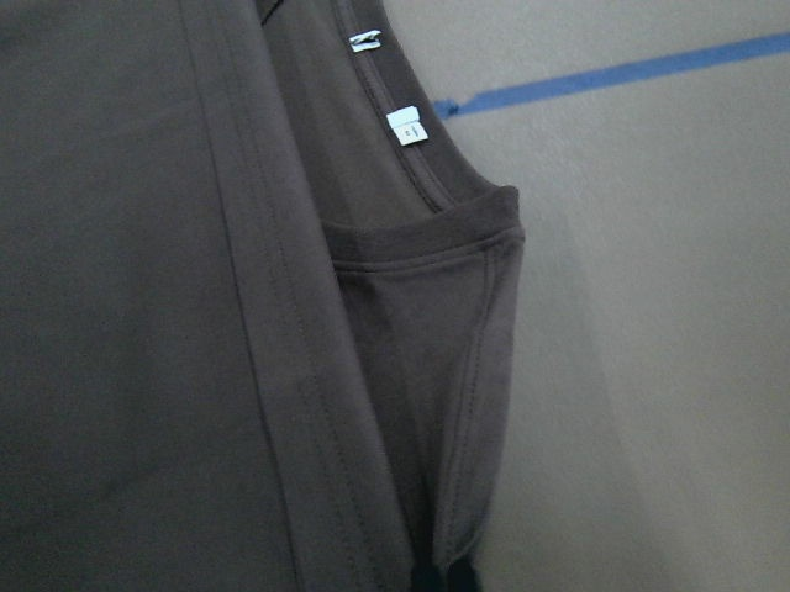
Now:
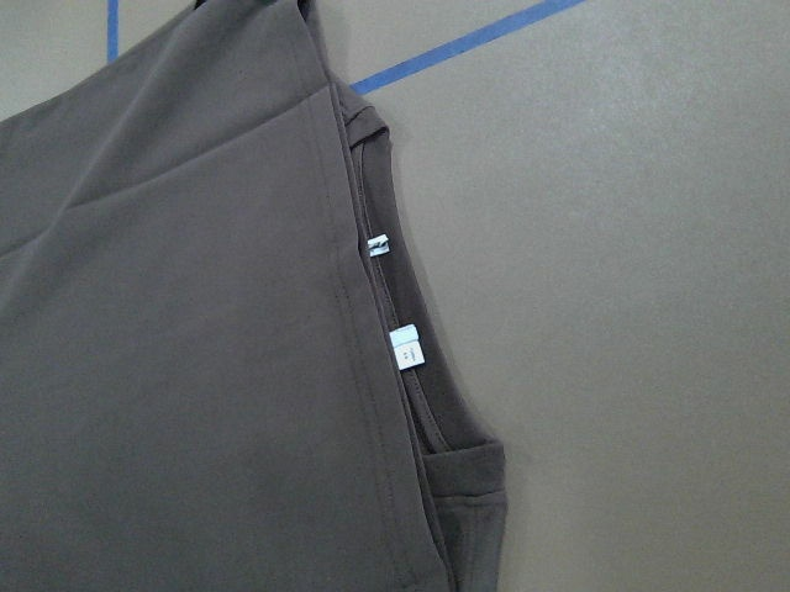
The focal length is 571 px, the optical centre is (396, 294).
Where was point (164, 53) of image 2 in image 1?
out of view
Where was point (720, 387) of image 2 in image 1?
out of view
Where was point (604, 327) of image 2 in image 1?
out of view
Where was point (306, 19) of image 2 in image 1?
out of view
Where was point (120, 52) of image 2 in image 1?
out of view
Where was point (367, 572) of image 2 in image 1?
out of view
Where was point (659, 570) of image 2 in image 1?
out of view
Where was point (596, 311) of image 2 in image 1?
out of view
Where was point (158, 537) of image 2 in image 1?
out of view
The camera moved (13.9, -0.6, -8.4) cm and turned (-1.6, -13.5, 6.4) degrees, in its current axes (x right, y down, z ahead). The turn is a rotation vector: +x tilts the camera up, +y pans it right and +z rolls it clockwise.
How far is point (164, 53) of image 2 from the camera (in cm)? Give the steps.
Same point in image 1: out of view, so can't triangulate
Depth ≈ 37.5 cm
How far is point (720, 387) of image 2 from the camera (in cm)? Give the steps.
Same point in image 1: out of view, so can't triangulate
Depth ≈ 21.2 cm
